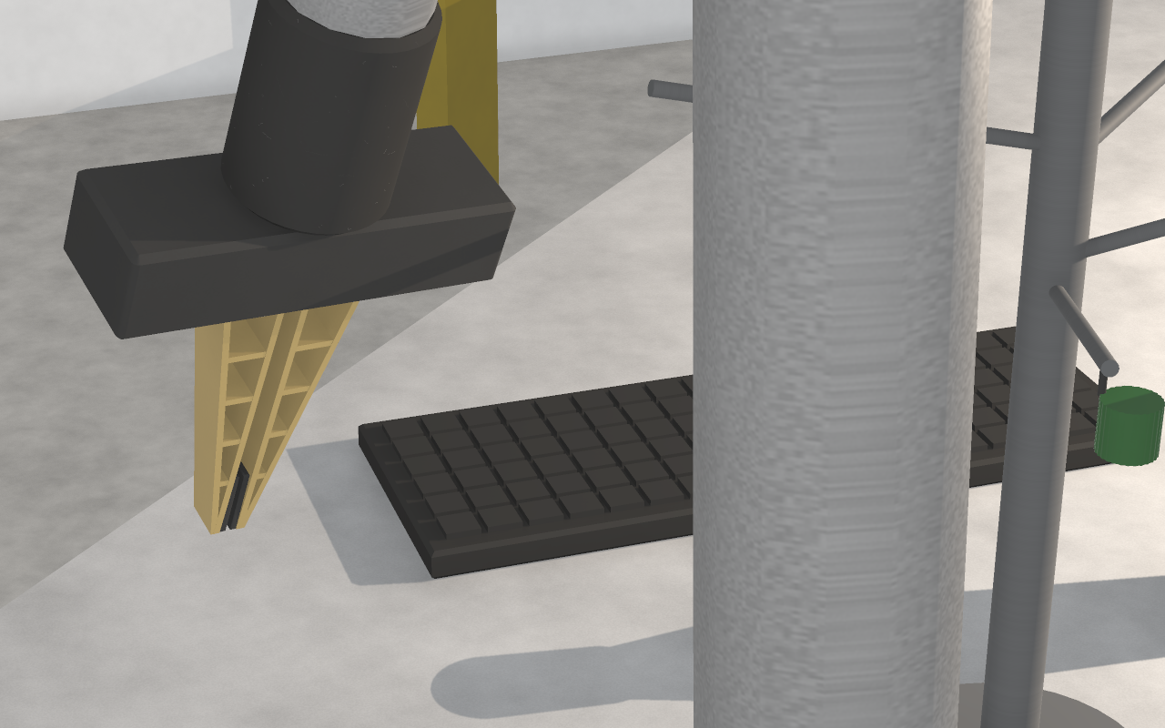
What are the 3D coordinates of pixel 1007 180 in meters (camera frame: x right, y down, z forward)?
(0.259, -0.112, 1.491)

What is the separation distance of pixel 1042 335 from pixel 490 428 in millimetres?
385

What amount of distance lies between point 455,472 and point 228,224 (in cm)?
36.2

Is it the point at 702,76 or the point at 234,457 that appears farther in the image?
the point at 234,457

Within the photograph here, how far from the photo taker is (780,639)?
0.43m

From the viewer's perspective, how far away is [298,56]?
73.9 cm

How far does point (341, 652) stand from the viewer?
1016 millimetres

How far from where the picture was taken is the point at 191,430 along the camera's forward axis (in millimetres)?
2575

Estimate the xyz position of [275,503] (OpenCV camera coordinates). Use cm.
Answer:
(-14.1, 6.4, 112.8)

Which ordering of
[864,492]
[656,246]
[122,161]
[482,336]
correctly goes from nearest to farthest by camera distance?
[864,492]
[482,336]
[656,246]
[122,161]

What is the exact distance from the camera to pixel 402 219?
803 mm

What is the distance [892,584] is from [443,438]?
736 millimetres

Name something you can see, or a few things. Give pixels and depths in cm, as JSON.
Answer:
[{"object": "cap", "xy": [1129, 426], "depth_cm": 73.6}]

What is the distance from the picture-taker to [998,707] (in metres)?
0.90

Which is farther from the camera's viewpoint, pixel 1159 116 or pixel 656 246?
pixel 1159 116

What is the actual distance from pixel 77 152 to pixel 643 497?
2.33 meters

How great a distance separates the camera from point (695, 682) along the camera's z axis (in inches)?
17.90

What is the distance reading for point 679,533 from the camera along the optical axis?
1.10 metres
